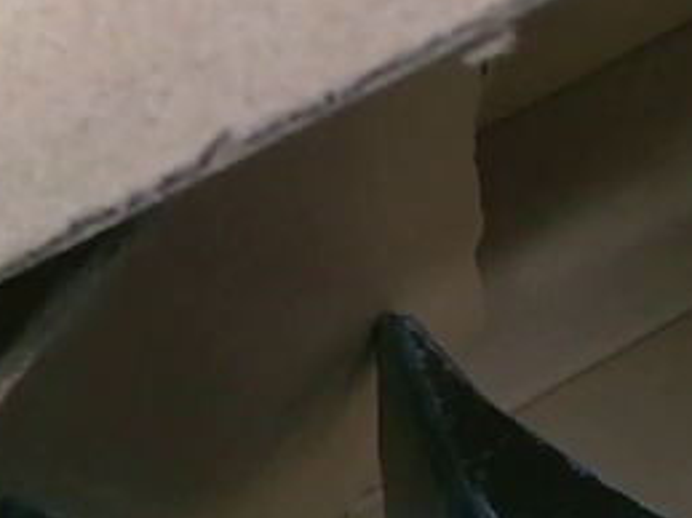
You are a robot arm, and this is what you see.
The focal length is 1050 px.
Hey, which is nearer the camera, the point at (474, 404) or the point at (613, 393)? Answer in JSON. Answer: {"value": "point at (474, 404)"}
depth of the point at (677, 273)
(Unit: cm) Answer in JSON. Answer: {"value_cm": 22.7}
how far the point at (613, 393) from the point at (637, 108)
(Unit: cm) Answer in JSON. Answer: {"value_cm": 6.9}
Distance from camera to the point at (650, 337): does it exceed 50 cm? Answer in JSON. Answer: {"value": false}
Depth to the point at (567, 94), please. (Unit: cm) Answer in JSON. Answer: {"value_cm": 24.8}
